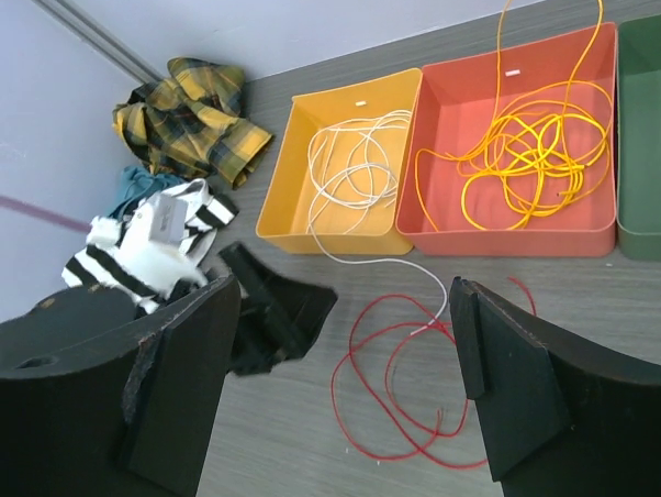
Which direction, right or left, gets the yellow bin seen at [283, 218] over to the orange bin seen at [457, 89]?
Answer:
right
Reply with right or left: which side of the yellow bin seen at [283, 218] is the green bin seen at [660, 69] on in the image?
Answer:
right
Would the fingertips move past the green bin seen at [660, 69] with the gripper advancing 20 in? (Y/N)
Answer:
Y
